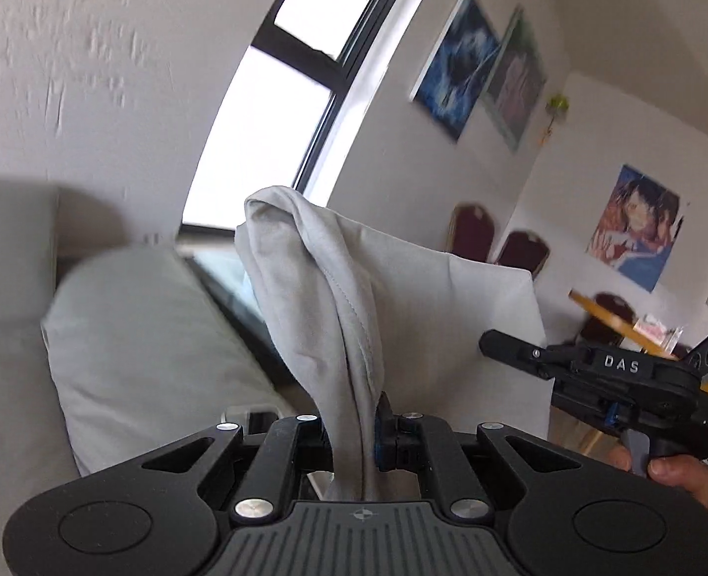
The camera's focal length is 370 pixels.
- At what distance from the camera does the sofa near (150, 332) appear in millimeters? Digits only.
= 428
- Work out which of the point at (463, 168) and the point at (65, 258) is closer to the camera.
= point at (65, 258)
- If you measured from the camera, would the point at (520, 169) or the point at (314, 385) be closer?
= point at (314, 385)
